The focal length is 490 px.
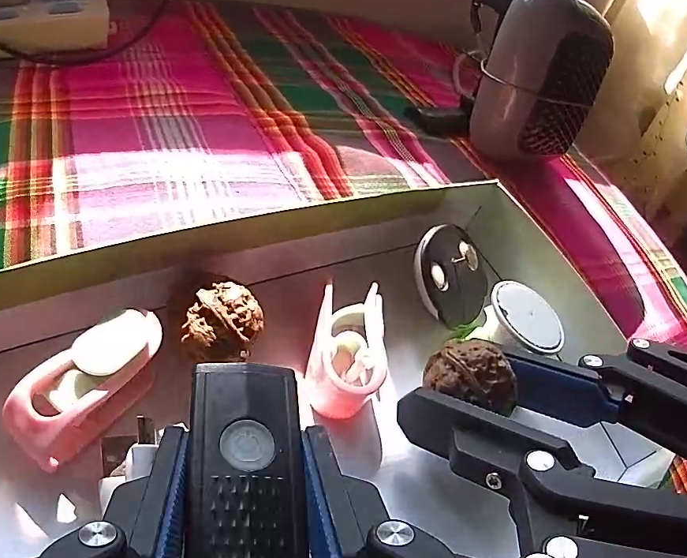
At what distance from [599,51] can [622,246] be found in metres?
0.146

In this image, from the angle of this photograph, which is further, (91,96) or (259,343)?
(91,96)

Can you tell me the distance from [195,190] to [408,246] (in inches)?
3.74

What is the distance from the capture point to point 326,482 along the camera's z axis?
9.4 centimetres

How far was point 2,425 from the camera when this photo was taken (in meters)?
0.106

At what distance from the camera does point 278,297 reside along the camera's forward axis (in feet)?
0.561

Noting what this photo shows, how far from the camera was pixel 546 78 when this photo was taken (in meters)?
0.271

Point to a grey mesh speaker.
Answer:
(539, 73)

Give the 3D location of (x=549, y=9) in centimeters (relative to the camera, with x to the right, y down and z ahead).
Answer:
(13.4, -16.4, 24.7)

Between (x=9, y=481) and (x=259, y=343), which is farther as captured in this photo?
(x=259, y=343)

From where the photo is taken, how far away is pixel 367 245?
19.4 cm

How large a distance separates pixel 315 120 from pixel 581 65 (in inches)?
7.35

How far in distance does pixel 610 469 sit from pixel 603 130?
65.4 centimetres

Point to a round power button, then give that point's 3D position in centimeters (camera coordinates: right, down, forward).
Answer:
(248, 444), at (-2.1, 3.8, 10.5)

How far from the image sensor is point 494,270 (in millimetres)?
235

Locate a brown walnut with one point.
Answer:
[470, 374]

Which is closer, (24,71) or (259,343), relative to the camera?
(259,343)

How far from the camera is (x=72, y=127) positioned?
0.201m

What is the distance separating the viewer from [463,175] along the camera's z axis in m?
0.297

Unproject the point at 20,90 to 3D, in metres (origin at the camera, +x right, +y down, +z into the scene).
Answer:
(-0.170, -0.109, 0.209)
